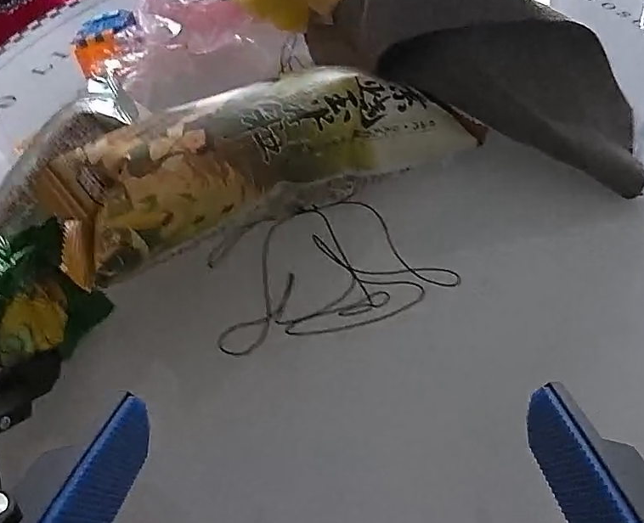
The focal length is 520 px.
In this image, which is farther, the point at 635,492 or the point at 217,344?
the point at 217,344

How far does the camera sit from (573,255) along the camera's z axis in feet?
0.627

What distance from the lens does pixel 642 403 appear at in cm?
15.1

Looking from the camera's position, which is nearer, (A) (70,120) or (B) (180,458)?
(B) (180,458)

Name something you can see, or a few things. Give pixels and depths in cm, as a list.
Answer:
- round white table (421, 447): 15.6 cm

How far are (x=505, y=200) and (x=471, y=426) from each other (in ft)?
0.334

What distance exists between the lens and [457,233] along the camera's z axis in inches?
8.07

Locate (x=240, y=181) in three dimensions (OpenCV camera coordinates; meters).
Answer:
(-0.029, -0.028, 0.181)

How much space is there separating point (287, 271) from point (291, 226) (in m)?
0.024

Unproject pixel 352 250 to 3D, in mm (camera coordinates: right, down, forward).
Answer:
(12, -5, 207)

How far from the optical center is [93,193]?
168 millimetres

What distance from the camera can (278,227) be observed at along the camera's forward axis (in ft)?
0.718

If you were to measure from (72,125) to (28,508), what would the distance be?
0.563 feet

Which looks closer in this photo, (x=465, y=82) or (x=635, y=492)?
(x=635, y=492)

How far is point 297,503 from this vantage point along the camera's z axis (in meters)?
0.149

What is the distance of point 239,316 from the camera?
194 millimetres

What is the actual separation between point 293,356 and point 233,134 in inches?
3.20

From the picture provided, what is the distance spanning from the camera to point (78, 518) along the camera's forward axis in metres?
0.074
